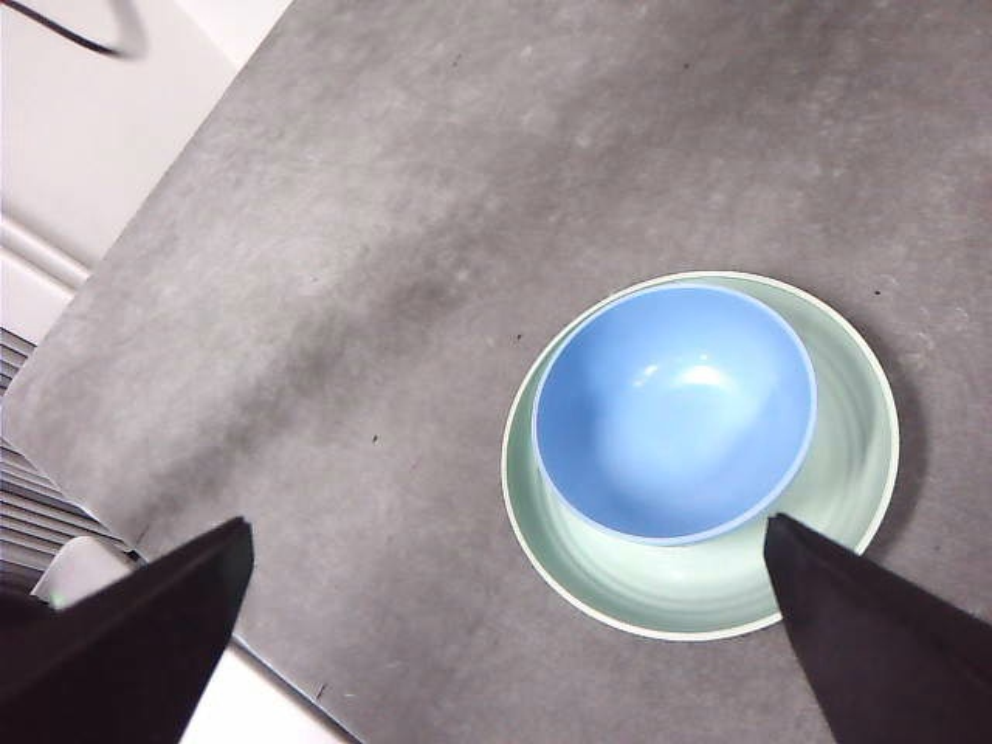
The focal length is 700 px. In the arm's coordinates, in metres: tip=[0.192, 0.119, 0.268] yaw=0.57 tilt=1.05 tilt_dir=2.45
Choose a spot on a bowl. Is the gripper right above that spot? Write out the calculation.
Bowl: at (675, 411)
Going straight down, the gripper lands at: (773, 725)
Offset right in the image ≈ -0.018 m
Offset up in the image ≈ 0.155 m
Image right, in the arm's axes = (cos(yaw), sin(yaw)) = (cos(0.57), sin(0.57)) = (0.842, 0.540)
Image up, in the arm's axes = (-sin(yaw), cos(yaw)) = (-0.540, 0.842)
Move = offset right × image right + offset up × image up = -0.018 × (0.842, 0.540) + 0.155 × (-0.540, 0.842) = (-0.099, 0.121) m
Target = tip + move = (0.192, 0.119) + (-0.099, 0.121) = (0.093, 0.240) m
Distance to move = √((-0.099)² + 0.121²) = 0.156 m
Lined up (within 0.02 m)? 0.156 ≥ 0.02, so no
